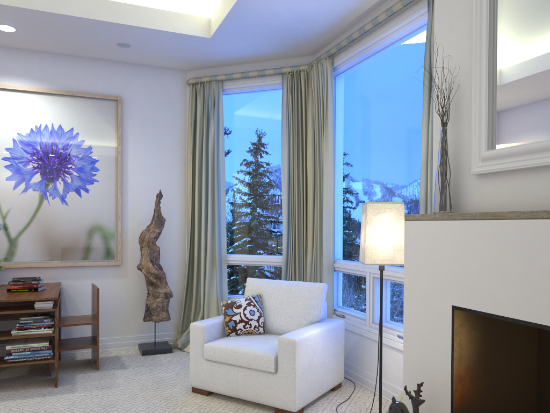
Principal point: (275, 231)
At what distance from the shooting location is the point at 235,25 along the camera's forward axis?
3.37 m

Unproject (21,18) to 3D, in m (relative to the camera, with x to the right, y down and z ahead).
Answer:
(-1.75, -1.47, 3.28)

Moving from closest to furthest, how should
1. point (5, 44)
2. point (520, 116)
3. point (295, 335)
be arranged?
point (520, 116) → point (295, 335) → point (5, 44)

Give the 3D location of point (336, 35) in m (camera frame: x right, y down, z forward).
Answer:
(0.46, -1.46, 3.53)

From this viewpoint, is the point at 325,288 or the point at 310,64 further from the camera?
the point at 310,64

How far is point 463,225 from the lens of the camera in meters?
1.77

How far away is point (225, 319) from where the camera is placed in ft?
10.4

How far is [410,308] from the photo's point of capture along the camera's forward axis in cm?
205

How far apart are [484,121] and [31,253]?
3.55 m

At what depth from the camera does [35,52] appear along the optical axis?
3.90 m

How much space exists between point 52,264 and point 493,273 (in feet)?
11.4

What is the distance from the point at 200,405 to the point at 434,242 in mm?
1762

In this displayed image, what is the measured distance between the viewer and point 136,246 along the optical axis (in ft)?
13.8

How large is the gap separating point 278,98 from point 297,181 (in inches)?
30.7

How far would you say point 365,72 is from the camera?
11.1 ft

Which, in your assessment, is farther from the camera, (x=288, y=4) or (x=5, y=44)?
(x=5, y=44)

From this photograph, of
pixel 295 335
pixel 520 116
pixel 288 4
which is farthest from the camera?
pixel 288 4

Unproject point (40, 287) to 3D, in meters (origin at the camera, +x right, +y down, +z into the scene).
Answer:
(-1.70, 0.40, 3.45)

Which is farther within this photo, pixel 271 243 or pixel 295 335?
pixel 271 243

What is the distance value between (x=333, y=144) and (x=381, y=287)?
1.48 metres

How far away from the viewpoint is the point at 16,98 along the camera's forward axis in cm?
384

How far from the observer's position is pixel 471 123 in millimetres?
1824

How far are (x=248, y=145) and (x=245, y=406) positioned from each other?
2.28 m
